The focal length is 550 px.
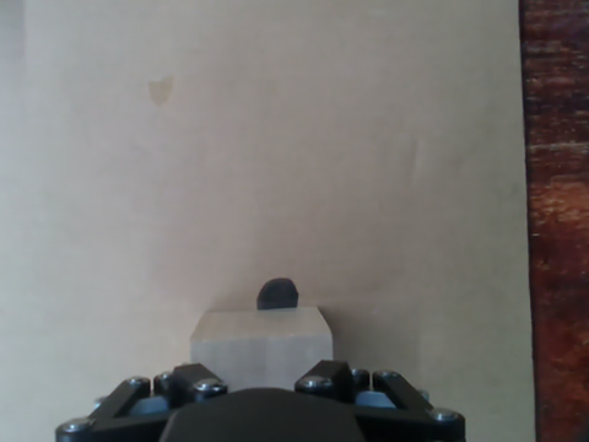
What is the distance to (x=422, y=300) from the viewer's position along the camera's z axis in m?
0.30

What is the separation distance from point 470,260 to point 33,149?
0.770 ft

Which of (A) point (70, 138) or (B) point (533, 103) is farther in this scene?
(B) point (533, 103)

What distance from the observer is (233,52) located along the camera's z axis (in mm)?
283

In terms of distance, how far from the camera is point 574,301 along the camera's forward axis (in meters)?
0.31

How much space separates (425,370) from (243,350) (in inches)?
5.47

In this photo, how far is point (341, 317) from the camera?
0.29m

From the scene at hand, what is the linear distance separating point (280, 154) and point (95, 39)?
0.361 ft

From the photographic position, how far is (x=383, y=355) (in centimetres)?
29.8

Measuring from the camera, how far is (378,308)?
0.30 m

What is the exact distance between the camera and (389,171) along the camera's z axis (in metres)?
0.29

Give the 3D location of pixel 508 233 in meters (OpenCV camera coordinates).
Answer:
(0.113, 0.007, 0.300)

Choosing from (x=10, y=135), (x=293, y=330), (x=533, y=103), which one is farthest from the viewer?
(x=533, y=103)

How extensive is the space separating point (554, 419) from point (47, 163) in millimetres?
301

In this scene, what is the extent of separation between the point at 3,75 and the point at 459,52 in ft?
0.77

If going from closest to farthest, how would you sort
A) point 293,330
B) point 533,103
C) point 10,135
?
1. point 293,330
2. point 10,135
3. point 533,103

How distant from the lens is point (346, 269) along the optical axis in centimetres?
29.4

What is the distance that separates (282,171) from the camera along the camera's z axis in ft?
0.95

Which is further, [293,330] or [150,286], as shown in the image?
[150,286]

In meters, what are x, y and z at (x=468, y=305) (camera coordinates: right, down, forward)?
(0.092, 0.045, 0.301)

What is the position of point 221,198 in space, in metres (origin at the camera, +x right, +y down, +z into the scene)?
(-0.038, -0.012, 0.287)

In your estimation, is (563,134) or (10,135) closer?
(10,135)

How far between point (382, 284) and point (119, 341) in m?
0.14
